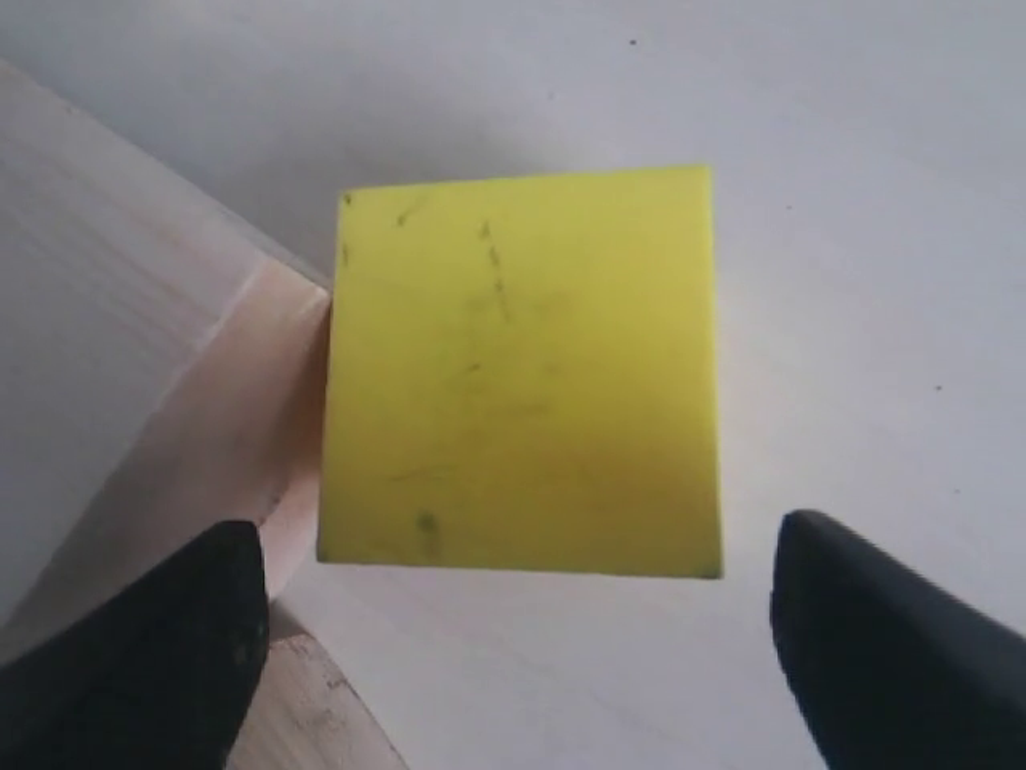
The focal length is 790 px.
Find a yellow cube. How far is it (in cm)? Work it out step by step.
Location: (521, 369)
Endpoints: (520, 177), (520, 568)
Span in pixels = 568 - 177 = 391 px
Actual span ≈ 5.9 cm
Depth = focal length × actual span / span in pixels = 790 × 5.9 / 391 = 11.9 cm
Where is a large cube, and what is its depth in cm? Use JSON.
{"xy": [113, 321], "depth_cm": 11.4}
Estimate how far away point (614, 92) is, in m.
0.188
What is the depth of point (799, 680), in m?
0.099
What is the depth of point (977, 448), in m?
0.157
